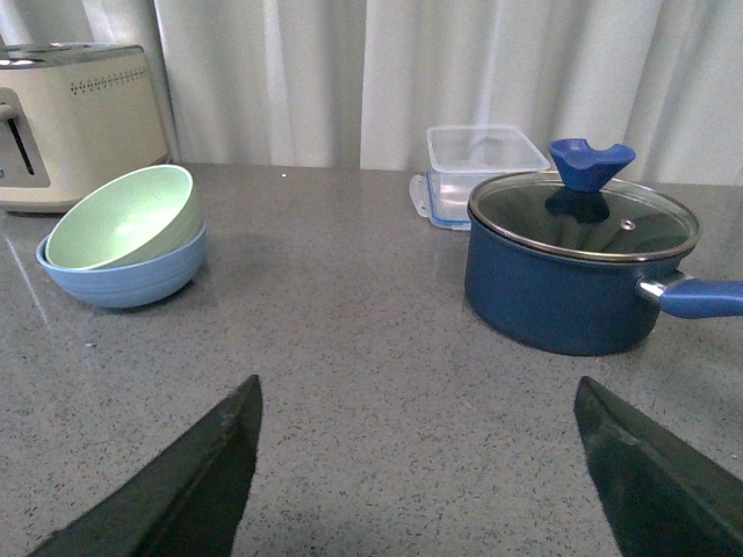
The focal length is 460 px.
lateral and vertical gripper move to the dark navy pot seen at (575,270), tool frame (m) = 0.125 right, 0.074 down
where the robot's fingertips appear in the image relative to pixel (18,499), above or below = above
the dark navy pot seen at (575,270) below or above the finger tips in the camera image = above
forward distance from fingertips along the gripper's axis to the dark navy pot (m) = 0.191
